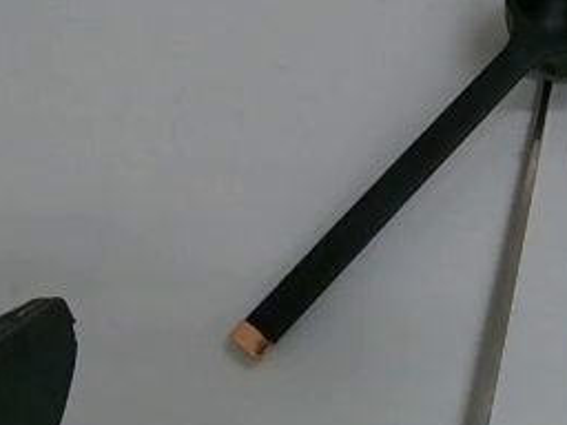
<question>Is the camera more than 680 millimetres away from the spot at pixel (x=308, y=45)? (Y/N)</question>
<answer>N</answer>
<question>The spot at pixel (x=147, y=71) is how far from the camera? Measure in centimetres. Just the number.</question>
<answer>28.4</answer>
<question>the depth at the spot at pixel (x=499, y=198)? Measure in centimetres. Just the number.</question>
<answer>25.7</answer>
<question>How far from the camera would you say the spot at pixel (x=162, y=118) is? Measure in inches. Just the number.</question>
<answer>10.8</answer>
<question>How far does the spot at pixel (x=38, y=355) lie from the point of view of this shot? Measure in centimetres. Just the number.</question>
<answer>14.0</answer>
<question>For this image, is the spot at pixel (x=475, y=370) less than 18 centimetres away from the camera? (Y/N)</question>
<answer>N</answer>
